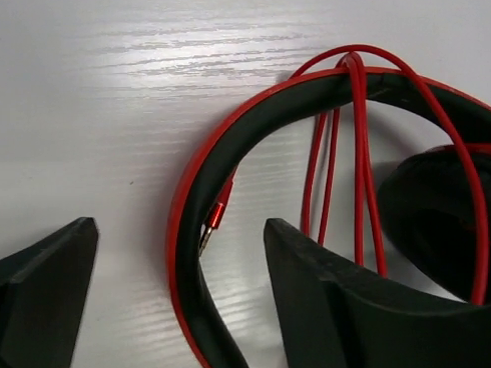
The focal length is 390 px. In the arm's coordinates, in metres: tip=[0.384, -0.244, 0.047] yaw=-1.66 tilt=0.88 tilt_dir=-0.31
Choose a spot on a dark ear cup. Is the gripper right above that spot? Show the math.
Dark ear cup: pixel (426, 209)
Spot straight below the gripper: (176, 223)
Gap right in the picture ≈ 0.115 m
Gap up in the picture ≈ 0.001 m
Picture right, in the arm's axes = (cos(yaw), sin(yaw)) = (cos(-1.66), sin(-1.66)) = (-0.089, -0.996)
Picture up, in the arm's axes = (-sin(yaw), cos(yaw)) = (0.996, -0.089)
Move = gap right · picture right + gap up · picture up = 0.115 · (-0.089, -0.996) + 0.001 · (0.996, -0.089) = (-0.009, -0.115) m
New position = tip + move = (0.384, -0.244) + (-0.009, -0.115) = (0.375, -0.359) m
Distance to move = √((-0.009)² + (-0.115)²) = 0.115 m
Lined up (within 0.02 m)? 0.115 ≥ 0.02, so no
